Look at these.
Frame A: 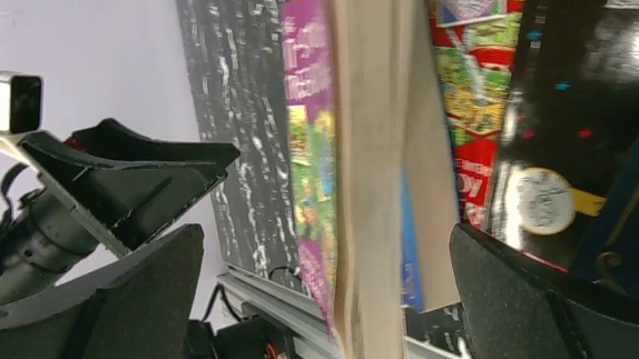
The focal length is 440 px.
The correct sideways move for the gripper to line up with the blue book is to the right.
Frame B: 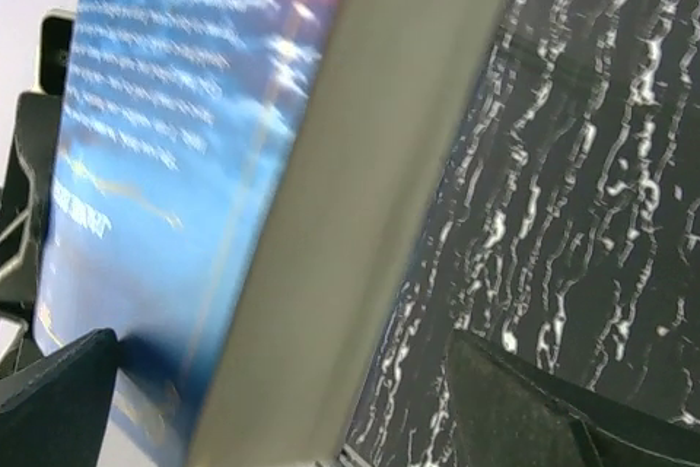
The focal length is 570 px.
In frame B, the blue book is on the left.
